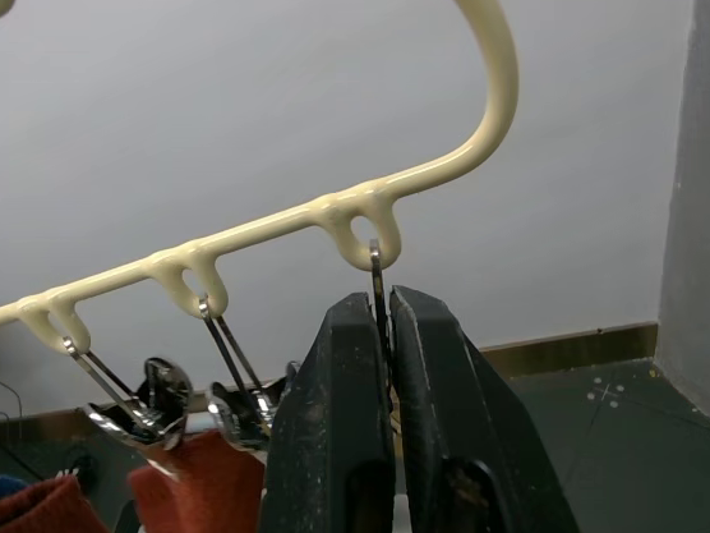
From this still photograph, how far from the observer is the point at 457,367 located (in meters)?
0.07

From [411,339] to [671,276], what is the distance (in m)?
1.02

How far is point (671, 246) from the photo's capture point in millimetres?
899

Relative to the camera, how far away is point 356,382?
0.232ft

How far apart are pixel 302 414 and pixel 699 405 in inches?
44.00

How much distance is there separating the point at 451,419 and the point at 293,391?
24 mm

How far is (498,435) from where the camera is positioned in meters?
0.07

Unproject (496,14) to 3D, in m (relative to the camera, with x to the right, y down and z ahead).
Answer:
(0.026, -0.047, 0.093)

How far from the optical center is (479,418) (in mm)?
66

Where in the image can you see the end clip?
[376,281]

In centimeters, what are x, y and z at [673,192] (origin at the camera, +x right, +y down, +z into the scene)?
(55.2, -12.9, 87.5)

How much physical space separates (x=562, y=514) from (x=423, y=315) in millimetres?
35

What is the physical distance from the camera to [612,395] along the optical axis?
100.9cm

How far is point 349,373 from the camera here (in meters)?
0.07

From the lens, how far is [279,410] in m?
0.07
